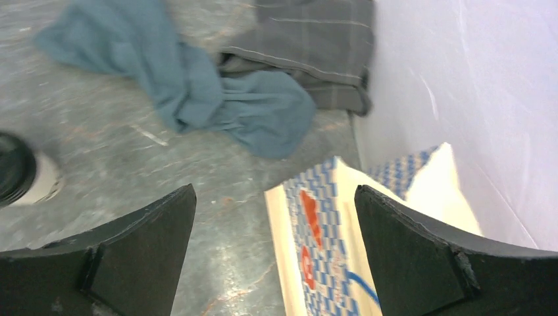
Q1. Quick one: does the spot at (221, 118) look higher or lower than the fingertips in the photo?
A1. higher

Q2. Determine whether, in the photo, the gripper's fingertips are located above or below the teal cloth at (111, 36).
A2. below

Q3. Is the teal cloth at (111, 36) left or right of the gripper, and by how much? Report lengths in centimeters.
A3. left by 24.8

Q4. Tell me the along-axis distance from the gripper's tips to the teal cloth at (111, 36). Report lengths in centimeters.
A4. 32.8

